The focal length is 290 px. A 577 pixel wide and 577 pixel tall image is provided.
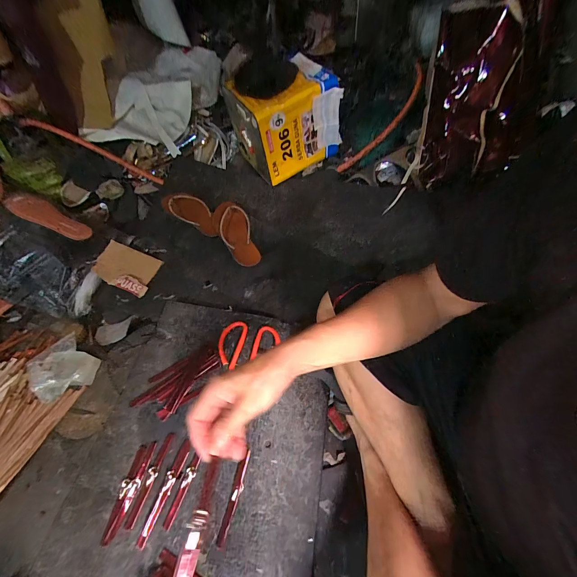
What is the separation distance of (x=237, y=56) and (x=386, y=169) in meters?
0.751

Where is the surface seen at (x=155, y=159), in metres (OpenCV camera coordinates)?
(-0.436, -0.422, 0.960)

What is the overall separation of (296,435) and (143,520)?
28.5 cm

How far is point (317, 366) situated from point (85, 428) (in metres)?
0.523

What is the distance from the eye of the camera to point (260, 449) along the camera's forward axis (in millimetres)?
522

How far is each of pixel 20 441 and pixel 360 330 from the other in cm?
71.0

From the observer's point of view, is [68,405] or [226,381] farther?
[68,405]

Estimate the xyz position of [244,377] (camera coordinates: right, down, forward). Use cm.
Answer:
(-4.9, 10.1, 33.1)

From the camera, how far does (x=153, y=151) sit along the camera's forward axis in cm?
98.2

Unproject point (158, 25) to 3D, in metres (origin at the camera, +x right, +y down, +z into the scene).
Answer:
(-0.436, -0.885, 0.985)

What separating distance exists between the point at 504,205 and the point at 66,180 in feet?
4.227

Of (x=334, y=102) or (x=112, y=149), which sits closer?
(x=334, y=102)

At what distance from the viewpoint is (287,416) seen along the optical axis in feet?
1.810

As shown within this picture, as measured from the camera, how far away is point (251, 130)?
0.797 metres

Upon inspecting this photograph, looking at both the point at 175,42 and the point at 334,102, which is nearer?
the point at 334,102

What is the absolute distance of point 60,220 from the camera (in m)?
0.786

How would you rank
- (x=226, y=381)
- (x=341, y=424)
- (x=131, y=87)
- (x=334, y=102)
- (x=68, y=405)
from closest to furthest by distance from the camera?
(x=226, y=381) → (x=341, y=424) → (x=68, y=405) → (x=334, y=102) → (x=131, y=87)

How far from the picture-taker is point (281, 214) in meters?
0.905

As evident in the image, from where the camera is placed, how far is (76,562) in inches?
17.93

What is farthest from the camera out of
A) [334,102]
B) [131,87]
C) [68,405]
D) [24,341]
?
[131,87]

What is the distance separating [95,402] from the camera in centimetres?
61.4

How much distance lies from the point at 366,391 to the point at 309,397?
0.164 m

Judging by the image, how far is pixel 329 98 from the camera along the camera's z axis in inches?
32.11
